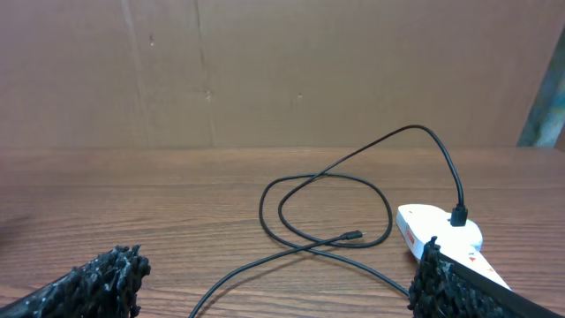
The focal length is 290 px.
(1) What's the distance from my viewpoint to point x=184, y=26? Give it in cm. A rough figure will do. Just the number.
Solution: 55
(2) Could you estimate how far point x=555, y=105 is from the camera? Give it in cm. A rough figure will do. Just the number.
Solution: 57
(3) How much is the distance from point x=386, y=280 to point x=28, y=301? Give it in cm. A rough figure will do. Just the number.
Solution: 31
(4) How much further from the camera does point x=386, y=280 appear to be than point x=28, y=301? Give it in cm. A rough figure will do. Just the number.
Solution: 24
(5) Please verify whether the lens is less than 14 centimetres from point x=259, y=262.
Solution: no
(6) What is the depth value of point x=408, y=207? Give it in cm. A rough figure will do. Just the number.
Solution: 38
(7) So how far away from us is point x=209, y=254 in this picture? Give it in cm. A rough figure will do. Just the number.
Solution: 35
